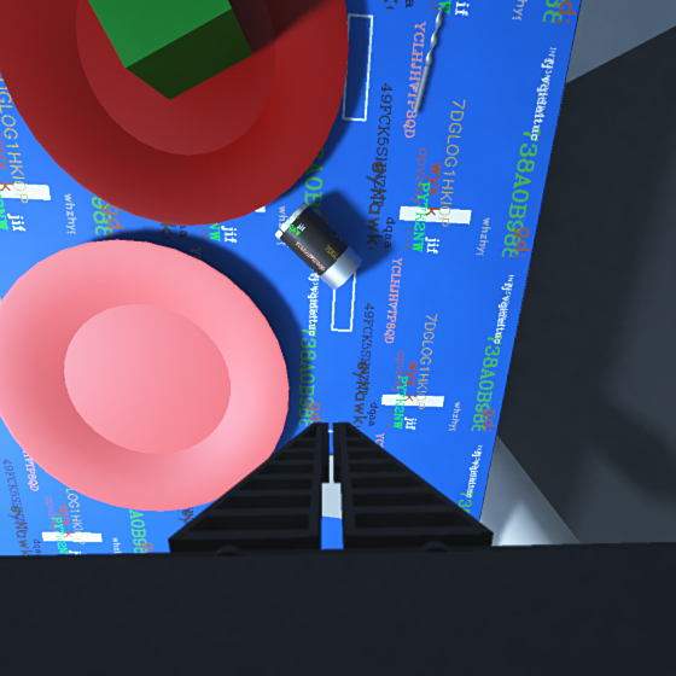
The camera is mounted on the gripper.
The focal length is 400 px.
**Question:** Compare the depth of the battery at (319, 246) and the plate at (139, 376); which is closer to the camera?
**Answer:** That would be the battery.

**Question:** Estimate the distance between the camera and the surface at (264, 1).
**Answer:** Its depth is about 0.270 metres.

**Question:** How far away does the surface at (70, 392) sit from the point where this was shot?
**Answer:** About 0.350 metres from the camera.

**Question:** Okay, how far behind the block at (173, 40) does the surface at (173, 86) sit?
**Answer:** Looks like 0.050 metres.

